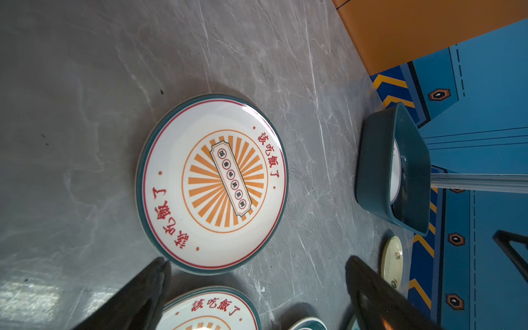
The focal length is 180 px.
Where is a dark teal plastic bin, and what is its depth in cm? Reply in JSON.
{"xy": [389, 124], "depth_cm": 38.6}
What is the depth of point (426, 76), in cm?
47.9
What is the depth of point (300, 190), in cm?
30.8
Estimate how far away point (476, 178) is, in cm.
70.3
